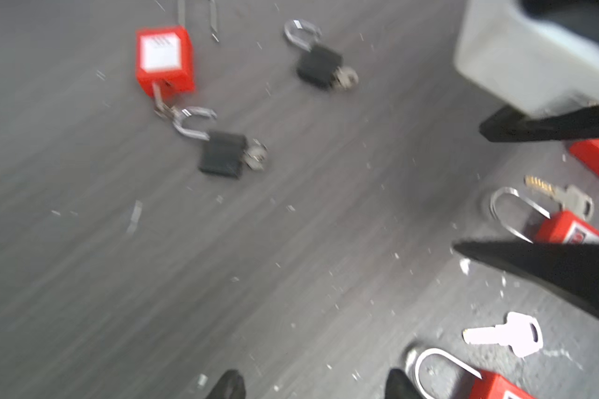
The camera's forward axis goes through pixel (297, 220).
<question>Estimate the position of the key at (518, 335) with respect to the gripper's fingertips: three numbers x, y, z in m, camera axes x right, y up, z backward.</question>
<answer>[0.142, -0.029, -0.119]</answer>
